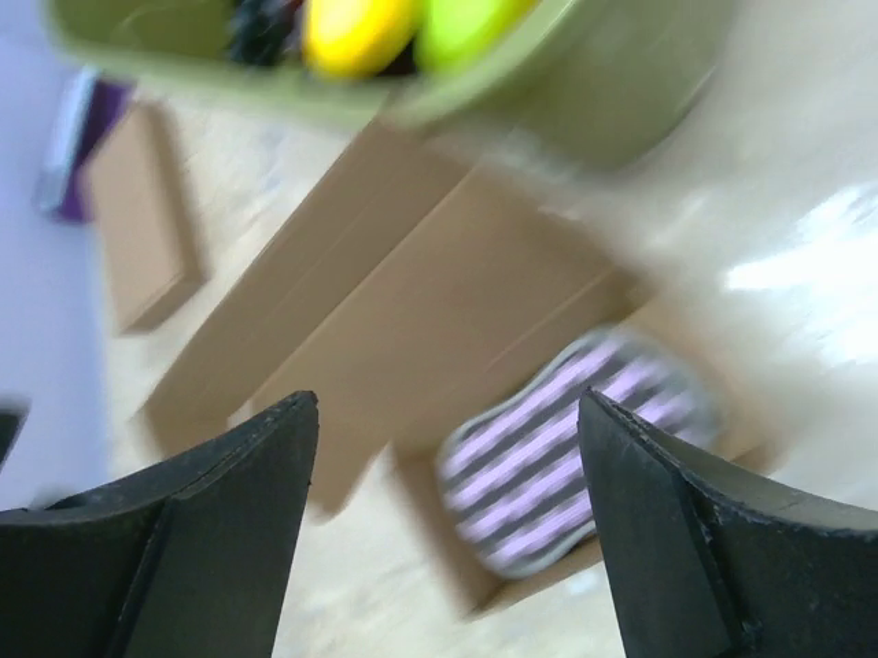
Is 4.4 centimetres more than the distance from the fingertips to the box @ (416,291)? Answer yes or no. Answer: No.
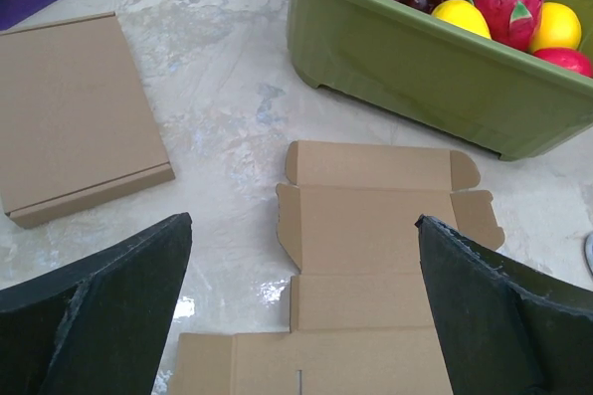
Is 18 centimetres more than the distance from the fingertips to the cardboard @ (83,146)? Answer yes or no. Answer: No.
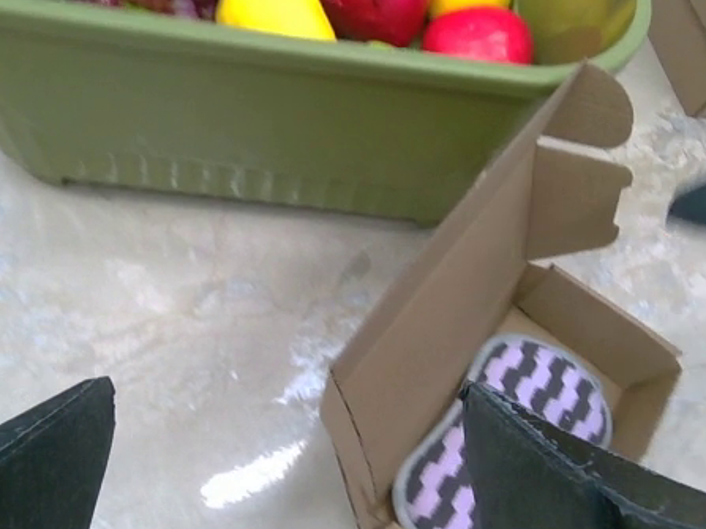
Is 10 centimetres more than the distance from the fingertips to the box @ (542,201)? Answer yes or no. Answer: No.
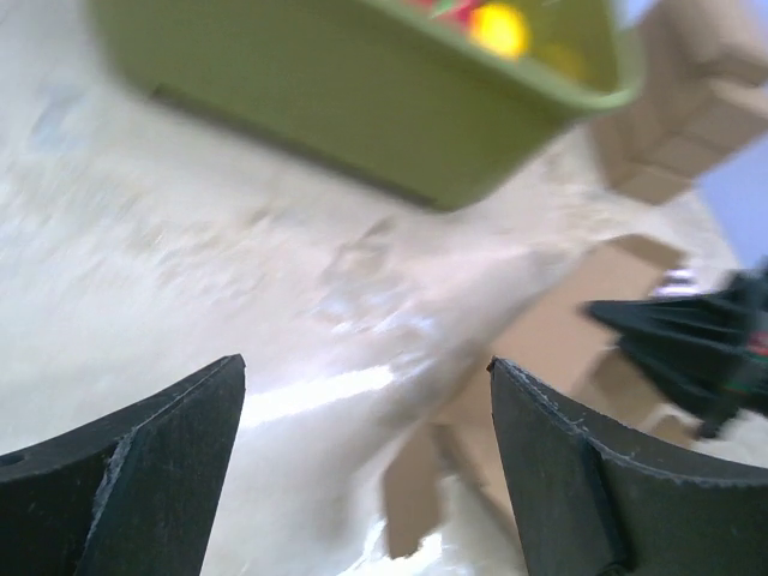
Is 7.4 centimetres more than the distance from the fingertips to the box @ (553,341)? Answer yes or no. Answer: No.
